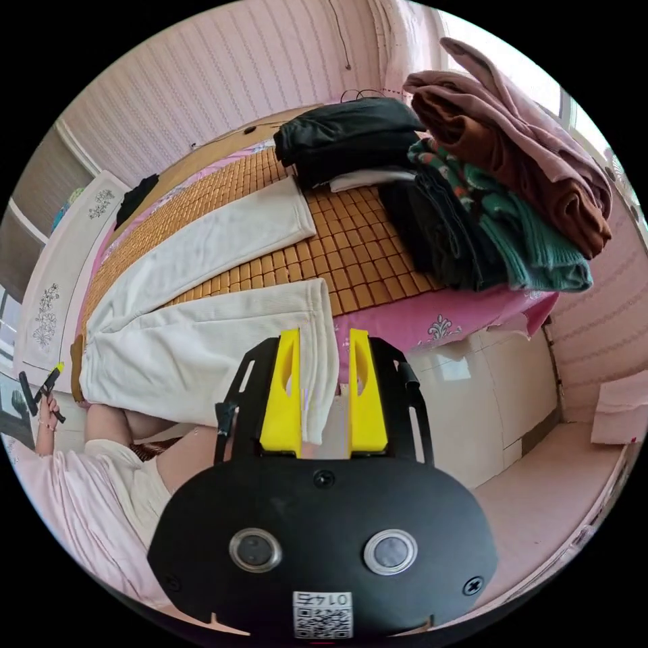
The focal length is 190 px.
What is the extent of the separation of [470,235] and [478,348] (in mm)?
779

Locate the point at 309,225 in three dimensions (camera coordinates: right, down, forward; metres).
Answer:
(-0.031, -0.209, 0.338)

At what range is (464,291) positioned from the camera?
0.265 metres

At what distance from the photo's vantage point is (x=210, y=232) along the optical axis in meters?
0.394

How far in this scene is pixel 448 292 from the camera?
270 millimetres

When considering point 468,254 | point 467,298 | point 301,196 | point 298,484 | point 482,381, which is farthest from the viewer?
point 482,381

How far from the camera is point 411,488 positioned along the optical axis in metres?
0.040

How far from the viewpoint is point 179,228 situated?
47.8 cm

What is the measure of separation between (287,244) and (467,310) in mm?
353

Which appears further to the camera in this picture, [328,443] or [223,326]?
[328,443]

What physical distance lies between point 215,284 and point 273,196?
259mm

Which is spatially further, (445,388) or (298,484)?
(445,388)

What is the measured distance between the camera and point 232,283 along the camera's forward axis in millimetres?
345

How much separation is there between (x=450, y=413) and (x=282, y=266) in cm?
85.7

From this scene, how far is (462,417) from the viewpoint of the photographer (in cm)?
66.2

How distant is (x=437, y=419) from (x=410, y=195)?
815 millimetres

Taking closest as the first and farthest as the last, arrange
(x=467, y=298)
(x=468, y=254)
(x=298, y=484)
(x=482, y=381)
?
(x=298, y=484)
(x=468, y=254)
(x=467, y=298)
(x=482, y=381)

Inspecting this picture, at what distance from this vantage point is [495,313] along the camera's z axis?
0.281 metres

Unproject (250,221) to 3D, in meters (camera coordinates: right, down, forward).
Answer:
(-0.174, -0.256, 0.377)

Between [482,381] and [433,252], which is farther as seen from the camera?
[482,381]

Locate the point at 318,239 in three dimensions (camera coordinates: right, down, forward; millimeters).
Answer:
(-12, -178, 341)

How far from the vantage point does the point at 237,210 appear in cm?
40.5

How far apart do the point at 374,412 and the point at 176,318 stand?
43.8 cm
